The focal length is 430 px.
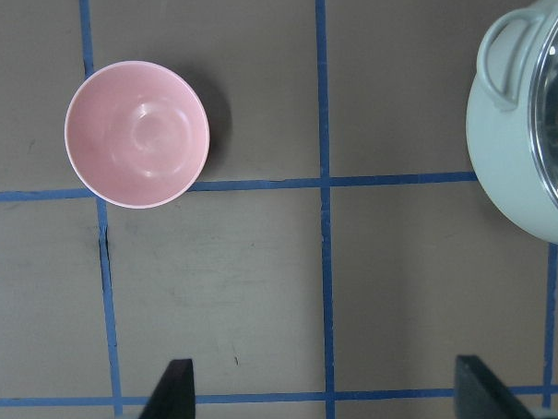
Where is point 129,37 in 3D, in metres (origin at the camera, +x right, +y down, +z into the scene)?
(-0.153, -0.177, 0.442)

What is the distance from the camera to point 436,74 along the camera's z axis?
0.430 meters

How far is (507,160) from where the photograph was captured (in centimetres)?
34.2

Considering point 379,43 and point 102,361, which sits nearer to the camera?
point 379,43

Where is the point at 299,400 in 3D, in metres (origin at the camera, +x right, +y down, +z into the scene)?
(0.023, 0.213, 0.476)

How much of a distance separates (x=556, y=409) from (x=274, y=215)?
1.248 ft

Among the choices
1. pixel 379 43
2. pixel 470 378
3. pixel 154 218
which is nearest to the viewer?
pixel 470 378

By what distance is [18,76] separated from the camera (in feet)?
1.482

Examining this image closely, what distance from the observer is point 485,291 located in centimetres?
45.2

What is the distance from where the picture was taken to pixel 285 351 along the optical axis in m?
0.471

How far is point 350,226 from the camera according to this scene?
452 mm

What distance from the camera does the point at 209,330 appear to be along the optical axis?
0.472 meters

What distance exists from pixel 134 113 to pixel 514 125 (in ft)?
1.152

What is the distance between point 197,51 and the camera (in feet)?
1.443

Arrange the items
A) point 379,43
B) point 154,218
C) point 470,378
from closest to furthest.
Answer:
point 470,378
point 379,43
point 154,218

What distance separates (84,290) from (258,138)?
25.4cm

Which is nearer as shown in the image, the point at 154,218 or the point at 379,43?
the point at 379,43

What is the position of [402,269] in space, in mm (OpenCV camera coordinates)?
(132, 64, 454)

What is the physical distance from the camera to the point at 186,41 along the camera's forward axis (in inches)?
17.29

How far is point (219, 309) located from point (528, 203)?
12.54 inches

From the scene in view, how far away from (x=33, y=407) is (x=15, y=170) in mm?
271

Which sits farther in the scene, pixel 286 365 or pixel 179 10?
pixel 286 365

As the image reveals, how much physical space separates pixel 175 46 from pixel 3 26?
0.595 ft
